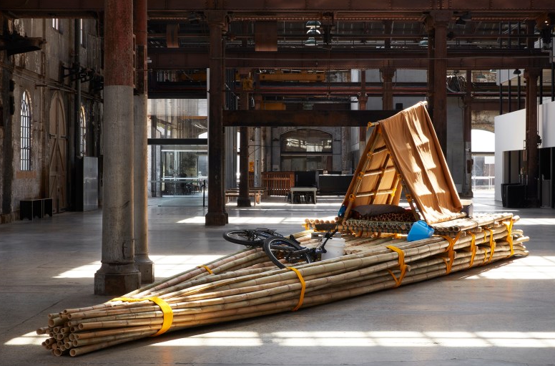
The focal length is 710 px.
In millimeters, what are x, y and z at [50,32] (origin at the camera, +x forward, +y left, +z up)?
(26336, 8309, 5502)

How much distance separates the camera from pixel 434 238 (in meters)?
11.0

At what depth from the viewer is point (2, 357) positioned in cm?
624

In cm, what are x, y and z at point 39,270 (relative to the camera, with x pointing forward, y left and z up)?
(1155, 379, -139)

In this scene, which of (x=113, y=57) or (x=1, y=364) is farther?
(x=113, y=57)

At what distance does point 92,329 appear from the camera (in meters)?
6.29

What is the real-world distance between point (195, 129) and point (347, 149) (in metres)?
19.3

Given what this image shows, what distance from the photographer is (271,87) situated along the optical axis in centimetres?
4093

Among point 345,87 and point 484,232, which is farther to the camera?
point 345,87

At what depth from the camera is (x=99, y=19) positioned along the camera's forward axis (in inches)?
789

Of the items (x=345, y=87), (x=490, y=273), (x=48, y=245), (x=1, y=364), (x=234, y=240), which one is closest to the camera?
(x=1, y=364)

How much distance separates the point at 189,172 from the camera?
37.8 m

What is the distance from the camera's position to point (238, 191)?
32868 mm

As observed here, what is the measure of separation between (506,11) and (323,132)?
36.9 meters

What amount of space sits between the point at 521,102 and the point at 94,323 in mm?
41487

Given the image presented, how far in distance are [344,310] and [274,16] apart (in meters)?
14.2

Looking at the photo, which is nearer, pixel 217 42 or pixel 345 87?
pixel 217 42

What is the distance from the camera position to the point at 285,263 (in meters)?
9.57

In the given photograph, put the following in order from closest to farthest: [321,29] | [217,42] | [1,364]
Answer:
[1,364] < [217,42] < [321,29]

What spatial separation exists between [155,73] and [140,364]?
31.1 metres

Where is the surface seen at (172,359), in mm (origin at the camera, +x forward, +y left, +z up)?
(6141, 889, -1495)

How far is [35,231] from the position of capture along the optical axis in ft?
62.3

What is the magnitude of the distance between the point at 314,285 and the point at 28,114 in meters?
18.7
